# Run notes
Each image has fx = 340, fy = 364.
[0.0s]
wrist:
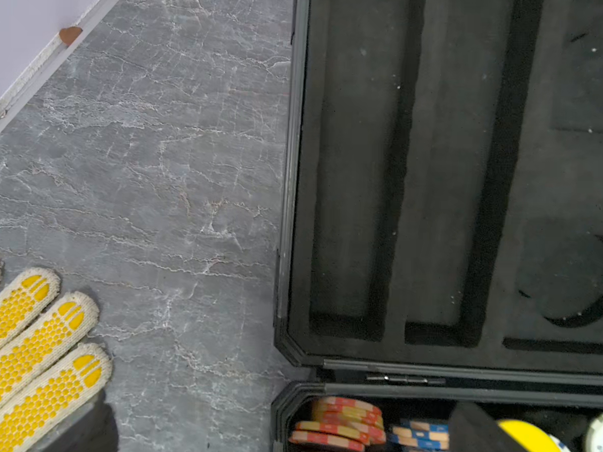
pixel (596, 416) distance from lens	187 mm
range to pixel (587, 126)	155 mm
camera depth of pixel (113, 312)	226 mm
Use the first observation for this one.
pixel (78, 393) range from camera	197 mm
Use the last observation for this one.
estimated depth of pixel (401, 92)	155 mm
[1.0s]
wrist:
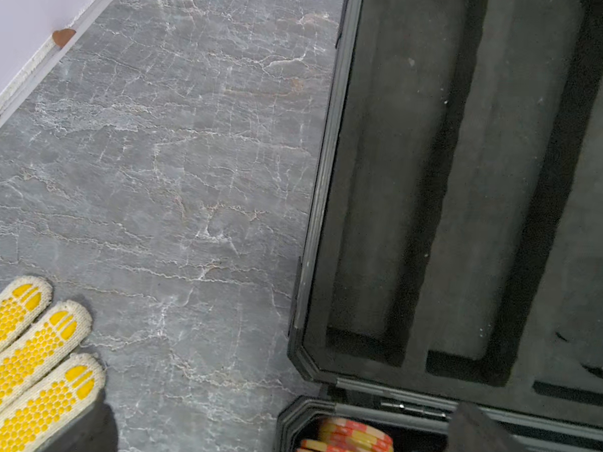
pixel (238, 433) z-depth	203 mm
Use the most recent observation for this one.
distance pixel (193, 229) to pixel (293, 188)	85 mm
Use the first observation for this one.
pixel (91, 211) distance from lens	254 mm
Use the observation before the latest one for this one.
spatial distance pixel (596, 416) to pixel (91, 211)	341 mm
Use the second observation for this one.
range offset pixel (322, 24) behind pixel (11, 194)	107 mm
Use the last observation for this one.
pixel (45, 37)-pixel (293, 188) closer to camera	Pixel (293, 188)
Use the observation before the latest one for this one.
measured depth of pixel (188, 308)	233 mm
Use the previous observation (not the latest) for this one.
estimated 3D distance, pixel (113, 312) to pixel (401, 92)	221 mm
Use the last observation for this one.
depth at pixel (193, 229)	252 mm
